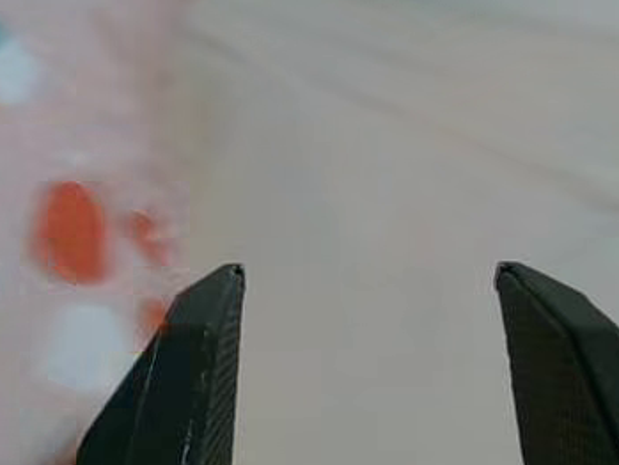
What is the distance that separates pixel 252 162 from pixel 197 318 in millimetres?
413

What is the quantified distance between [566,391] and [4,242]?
0.492ft

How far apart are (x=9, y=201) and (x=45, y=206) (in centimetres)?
1.1

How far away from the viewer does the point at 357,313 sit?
39.4 cm

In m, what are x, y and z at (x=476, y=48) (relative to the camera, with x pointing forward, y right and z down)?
(0.773, 0.181, -0.200)

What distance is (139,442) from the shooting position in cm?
7.4

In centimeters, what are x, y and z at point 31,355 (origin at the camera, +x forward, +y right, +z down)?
(16.7, -6.5, 2.9)

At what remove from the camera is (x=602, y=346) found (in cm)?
8.5

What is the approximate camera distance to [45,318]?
0.18 m

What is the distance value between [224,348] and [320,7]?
0.73 metres

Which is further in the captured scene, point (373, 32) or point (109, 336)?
point (373, 32)

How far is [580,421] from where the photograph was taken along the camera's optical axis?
0.271 ft

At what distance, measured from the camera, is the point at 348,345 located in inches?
14.67

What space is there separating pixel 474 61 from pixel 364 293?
431 mm

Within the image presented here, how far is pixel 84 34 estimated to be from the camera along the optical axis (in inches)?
11.02

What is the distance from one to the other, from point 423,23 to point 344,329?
513mm

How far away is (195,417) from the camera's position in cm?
7.6

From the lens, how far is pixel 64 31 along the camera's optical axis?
0.891 ft

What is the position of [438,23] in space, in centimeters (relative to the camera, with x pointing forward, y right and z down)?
(80.4, 14.7, -23.7)
